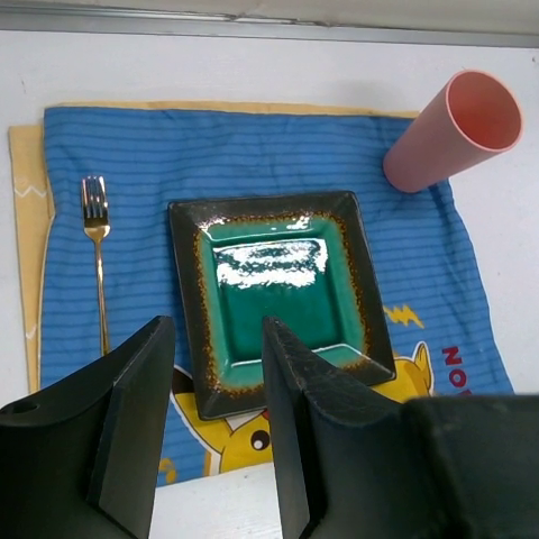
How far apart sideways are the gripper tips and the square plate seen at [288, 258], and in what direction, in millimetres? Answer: right by 64mm
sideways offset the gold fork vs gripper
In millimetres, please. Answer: left by 124mm
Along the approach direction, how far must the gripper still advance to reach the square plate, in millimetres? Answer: 218mm
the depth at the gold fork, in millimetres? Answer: 420mm
